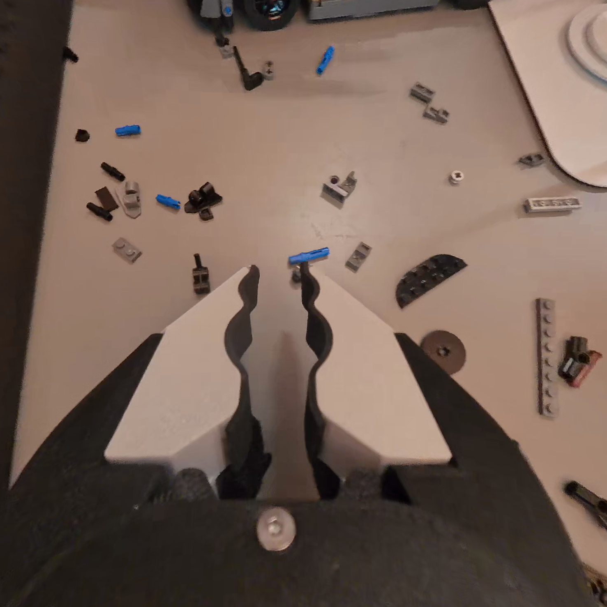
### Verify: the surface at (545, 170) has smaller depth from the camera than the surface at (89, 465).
nope

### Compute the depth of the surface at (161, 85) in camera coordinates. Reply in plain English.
The surface at (161, 85) sits 22.6cm from the camera.

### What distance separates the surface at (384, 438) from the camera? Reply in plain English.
The estimated depth of the surface at (384, 438) from the camera is 6.8cm.

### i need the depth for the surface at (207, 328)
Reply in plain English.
Seen from the camera, the surface at (207, 328) lies at a depth of 9.3cm.

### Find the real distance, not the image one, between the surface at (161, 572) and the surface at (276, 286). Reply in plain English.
The distance separating the surface at (161, 572) and the surface at (276, 286) is roughly 15.3cm.

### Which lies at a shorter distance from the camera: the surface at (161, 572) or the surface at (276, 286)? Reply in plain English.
Between the surface at (161, 572) and the surface at (276, 286), the one that comes first in depth is the surface at (161, 572).

